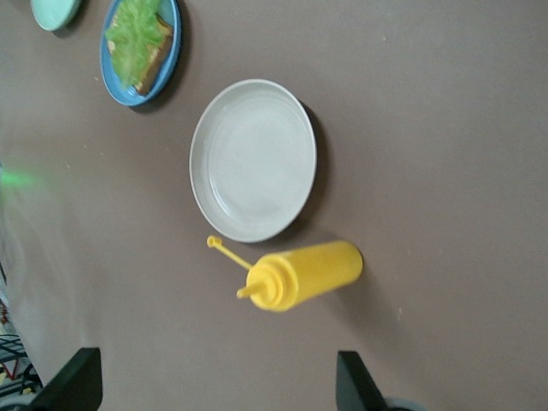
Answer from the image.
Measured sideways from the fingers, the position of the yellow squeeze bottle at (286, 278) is 1.7 inches to the right.
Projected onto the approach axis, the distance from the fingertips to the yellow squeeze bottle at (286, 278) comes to 6.2 inches.
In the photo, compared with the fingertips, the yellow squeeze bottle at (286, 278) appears higher.
